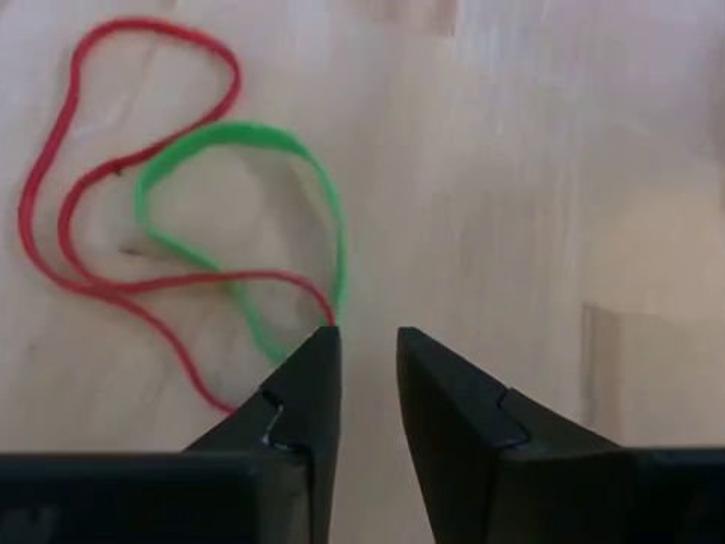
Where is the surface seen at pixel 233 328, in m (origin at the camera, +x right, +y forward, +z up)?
(-0.031, 0.117, -0.014)

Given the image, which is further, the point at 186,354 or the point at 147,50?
the point at 147,50

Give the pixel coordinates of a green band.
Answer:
[339,295]

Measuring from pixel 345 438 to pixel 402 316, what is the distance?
3.3 centimetres

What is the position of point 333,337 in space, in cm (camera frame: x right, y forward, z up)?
(-0.6, 9.8, -1.3)

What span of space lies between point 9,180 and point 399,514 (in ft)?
0.41

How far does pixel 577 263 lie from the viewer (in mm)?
139

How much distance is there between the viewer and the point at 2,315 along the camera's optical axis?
109mm

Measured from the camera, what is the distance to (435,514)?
3.35 inches

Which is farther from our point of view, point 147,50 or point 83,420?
point 147,50

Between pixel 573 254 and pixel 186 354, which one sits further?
pixel 573 254

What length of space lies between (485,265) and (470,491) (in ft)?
0.24

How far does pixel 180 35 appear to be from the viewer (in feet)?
0.47

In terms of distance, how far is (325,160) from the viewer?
13.6 centimetres

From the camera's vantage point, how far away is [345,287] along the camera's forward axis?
0.12 meters

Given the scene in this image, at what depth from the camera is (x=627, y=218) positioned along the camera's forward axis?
0.15m

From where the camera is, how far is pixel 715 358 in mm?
136

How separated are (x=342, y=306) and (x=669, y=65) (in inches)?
5.52
